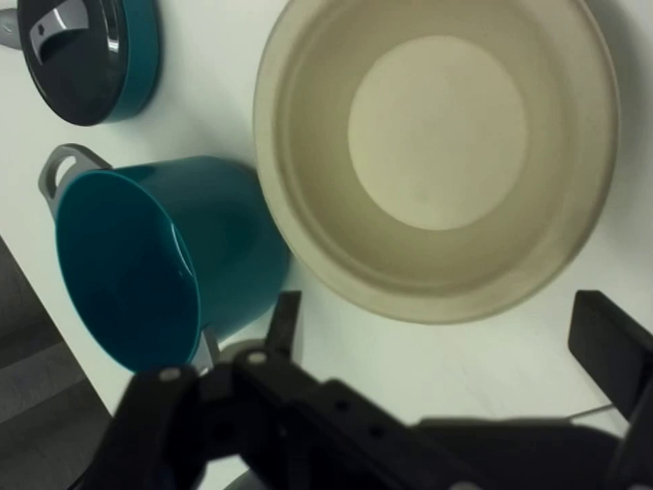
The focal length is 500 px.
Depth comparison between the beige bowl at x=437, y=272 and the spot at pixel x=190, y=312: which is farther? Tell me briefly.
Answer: the spot at pixel x=190, y=312
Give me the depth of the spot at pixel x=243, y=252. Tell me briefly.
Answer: 10.3 in from the camera.
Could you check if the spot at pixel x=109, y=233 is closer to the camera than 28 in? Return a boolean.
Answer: true
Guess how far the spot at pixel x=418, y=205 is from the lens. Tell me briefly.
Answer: Approximately 9.6 in.
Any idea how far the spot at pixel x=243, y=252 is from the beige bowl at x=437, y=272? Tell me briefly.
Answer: Approximately 4.0 in.
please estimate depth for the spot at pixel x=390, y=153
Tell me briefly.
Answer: Maybe 9.6 in.
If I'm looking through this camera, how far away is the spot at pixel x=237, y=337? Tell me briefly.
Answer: 13.7 in from the camera.
